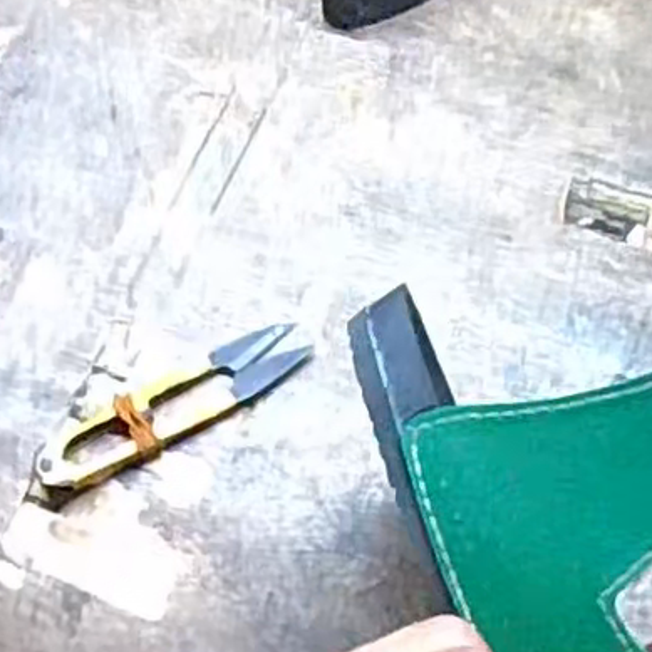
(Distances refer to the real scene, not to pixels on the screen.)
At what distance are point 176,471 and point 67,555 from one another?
44 millimetres

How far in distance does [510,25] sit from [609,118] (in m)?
0.06

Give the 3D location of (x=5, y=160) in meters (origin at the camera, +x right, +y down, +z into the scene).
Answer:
(-0.129, -0.067, 0.426)

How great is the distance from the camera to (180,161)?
16.83 inches

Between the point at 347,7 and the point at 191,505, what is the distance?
223 millimetres

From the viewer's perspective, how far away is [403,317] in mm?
276

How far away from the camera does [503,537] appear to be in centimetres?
24.7

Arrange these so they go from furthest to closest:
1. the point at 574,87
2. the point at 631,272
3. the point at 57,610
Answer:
the point at 574,87
the point at 631,272
the point at 57,610

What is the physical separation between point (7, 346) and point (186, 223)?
0.268ft

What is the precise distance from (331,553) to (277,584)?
0.066 ft

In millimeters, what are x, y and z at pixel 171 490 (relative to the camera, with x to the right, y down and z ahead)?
(-52, 55, 362)

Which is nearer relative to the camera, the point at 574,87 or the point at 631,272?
the point at 631,272

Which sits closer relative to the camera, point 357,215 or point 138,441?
point 138,441

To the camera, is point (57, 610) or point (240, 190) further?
point (240, 190)

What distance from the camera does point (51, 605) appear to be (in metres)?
0.34

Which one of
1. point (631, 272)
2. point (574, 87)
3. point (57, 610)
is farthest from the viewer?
point (574, 87)

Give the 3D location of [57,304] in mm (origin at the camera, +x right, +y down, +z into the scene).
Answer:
(-100, -8, 396)

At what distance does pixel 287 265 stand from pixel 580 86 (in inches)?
5.96

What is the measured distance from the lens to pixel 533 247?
408 millimetres

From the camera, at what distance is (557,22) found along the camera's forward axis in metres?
0.46

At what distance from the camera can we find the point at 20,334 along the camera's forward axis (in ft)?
1.28

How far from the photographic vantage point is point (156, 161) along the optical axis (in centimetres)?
42.7

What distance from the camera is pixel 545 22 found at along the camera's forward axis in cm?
46.2
